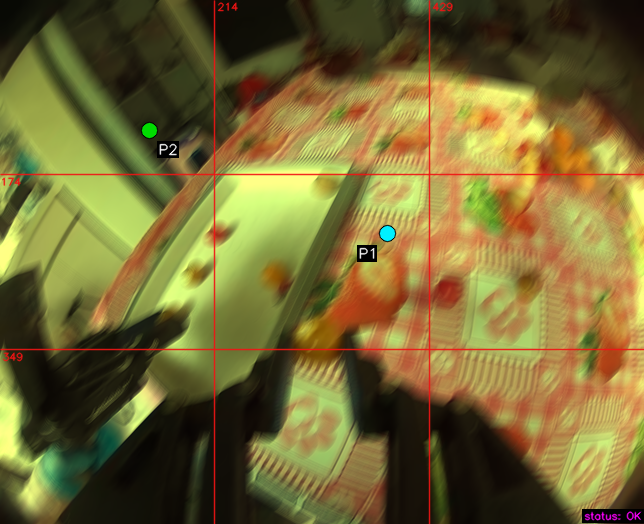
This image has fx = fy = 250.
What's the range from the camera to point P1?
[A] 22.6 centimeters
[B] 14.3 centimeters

[A]

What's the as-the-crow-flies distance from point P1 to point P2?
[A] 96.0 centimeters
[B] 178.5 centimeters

[B]

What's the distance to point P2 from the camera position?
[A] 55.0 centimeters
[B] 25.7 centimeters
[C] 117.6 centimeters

[C]

